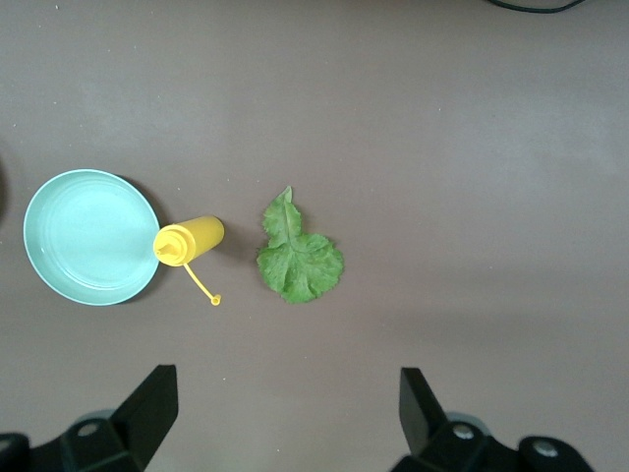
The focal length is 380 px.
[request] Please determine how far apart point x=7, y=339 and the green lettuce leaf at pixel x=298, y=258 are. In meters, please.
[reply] Roughly 0.481 m in a straight line.
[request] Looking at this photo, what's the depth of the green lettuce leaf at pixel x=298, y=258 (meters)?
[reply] Roughly 0.558 m.
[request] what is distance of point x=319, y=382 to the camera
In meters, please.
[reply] Its depth is about 0.599 m.
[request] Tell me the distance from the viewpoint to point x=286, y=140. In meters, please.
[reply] The camera is 0.541 m from point x=286, y=140.
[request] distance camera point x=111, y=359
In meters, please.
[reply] It's roughly 0.598 m from the lens.
